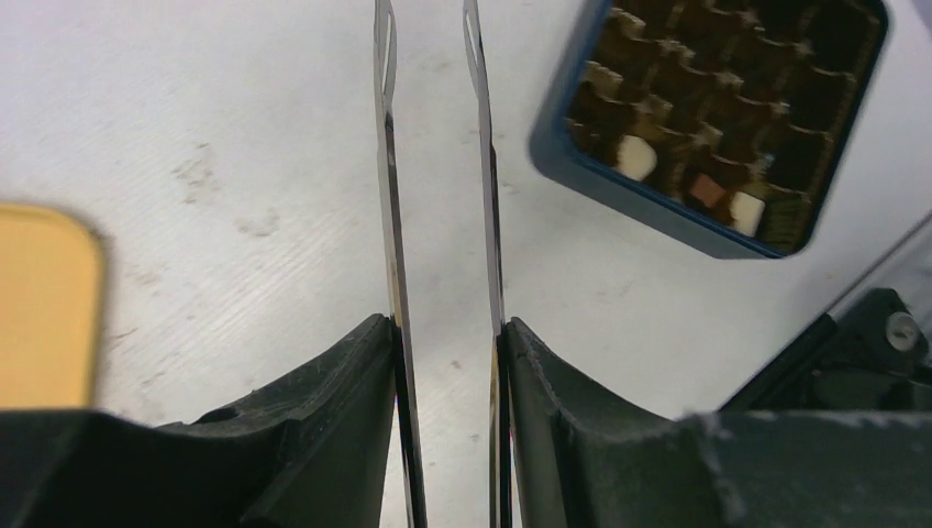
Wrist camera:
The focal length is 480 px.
- Can you tell me which way the gripper should slide sideways to line up with the compartmented box @ (703, 101)?
= right
- The compartmented box @ (703, 101) is fixed in place; which horizontal direction should the yellow tray @ (50, 250) be shifted to reach it?
= right
- Which way, up or down in the image, would the compartmented box @ (703, 101) have to slide to end up at the yellow tray @ (50, 250)?
= down
